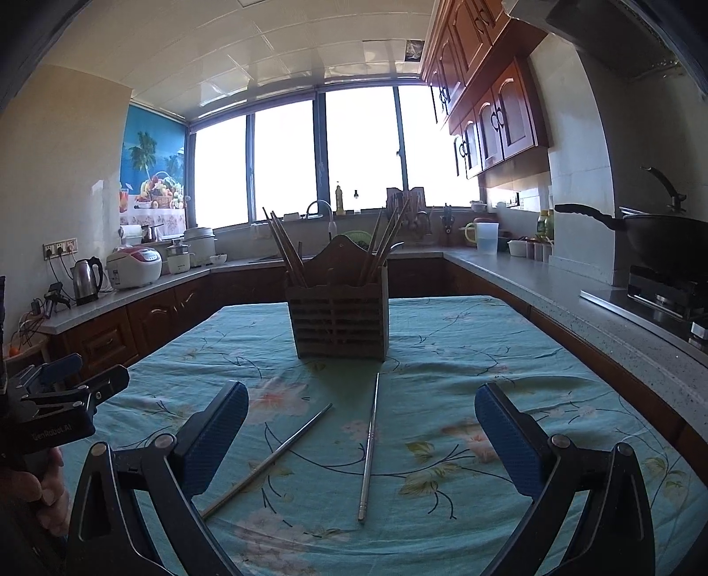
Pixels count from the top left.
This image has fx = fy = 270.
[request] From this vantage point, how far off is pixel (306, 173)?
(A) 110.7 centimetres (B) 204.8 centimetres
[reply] B
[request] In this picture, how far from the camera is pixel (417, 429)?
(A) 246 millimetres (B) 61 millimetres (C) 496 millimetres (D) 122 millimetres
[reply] A
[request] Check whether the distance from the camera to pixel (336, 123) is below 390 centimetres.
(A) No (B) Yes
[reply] B
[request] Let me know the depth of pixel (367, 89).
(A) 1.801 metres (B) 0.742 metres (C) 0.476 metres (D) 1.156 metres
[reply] A
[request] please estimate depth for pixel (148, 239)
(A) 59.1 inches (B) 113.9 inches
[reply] A
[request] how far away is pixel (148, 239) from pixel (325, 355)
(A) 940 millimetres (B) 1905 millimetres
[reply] B
